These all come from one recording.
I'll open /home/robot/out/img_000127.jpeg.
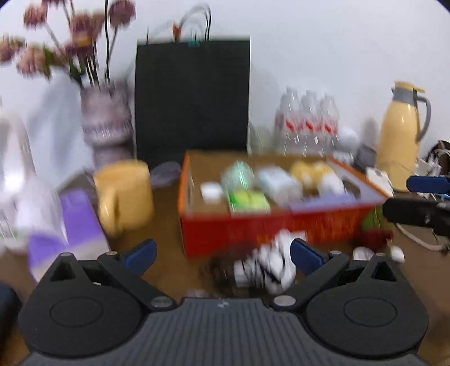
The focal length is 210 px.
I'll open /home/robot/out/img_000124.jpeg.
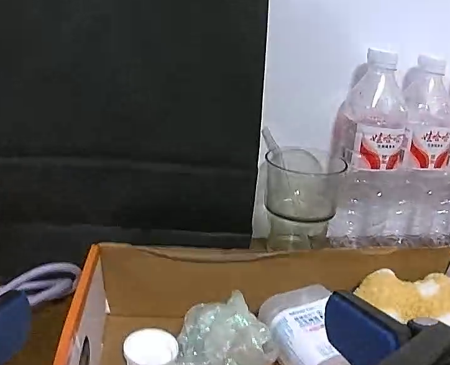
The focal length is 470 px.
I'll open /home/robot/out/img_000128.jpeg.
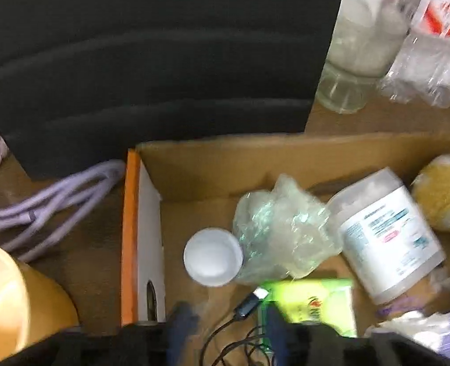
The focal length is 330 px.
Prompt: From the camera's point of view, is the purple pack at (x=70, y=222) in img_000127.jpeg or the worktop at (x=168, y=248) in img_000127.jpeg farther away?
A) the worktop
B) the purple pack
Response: A

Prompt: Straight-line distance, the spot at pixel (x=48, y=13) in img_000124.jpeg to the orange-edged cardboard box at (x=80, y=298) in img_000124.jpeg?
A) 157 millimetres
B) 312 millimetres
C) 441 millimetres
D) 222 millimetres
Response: D

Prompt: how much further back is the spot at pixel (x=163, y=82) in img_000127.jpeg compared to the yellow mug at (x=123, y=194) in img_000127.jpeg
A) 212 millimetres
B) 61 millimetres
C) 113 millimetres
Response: C

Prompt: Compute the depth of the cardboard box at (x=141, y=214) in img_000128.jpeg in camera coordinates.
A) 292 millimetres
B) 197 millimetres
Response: B

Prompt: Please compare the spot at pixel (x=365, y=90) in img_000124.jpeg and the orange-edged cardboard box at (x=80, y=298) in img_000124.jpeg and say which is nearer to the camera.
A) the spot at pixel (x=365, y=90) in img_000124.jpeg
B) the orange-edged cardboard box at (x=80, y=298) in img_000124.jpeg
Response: B

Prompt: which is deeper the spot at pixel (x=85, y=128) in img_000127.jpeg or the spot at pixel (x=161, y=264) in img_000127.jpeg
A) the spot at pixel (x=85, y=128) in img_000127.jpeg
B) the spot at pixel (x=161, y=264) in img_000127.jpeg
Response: A

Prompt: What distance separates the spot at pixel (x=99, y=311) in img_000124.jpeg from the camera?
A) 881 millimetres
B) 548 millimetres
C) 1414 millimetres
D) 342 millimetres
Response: D

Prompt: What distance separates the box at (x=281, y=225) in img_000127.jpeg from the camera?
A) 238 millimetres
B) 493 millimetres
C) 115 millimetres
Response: A

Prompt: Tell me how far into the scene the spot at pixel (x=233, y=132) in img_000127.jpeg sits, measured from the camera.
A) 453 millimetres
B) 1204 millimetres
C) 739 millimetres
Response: A

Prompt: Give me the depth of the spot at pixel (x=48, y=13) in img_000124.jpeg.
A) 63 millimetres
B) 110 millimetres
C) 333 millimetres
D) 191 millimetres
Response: C

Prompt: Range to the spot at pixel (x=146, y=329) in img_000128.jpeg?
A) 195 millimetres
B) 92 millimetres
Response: B

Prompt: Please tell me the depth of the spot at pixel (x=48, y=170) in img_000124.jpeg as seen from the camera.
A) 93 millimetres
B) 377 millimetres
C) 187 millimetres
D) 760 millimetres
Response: B

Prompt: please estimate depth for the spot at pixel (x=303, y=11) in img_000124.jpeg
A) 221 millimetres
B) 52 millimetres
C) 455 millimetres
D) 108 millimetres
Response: C

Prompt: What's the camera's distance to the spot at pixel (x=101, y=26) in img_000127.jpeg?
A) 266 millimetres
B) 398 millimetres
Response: A

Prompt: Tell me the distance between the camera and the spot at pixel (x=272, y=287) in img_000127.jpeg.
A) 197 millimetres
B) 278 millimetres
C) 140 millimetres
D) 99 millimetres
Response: A

